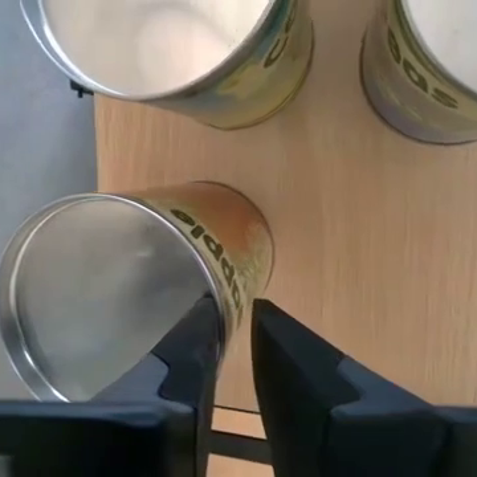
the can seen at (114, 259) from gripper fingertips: 1.3 inches
